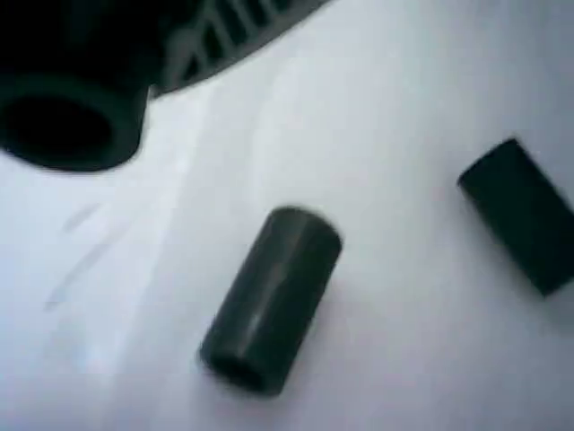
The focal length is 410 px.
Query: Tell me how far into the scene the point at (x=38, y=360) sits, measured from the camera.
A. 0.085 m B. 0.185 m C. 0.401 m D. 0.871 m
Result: A
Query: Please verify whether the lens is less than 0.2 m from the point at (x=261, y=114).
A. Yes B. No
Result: A
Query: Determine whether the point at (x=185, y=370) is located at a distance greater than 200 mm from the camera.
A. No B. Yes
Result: A
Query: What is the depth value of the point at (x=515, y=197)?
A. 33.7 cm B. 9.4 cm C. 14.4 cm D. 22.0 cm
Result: B
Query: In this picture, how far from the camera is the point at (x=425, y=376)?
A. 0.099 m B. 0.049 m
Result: A
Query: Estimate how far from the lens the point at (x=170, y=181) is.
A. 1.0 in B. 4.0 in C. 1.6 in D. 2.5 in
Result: B
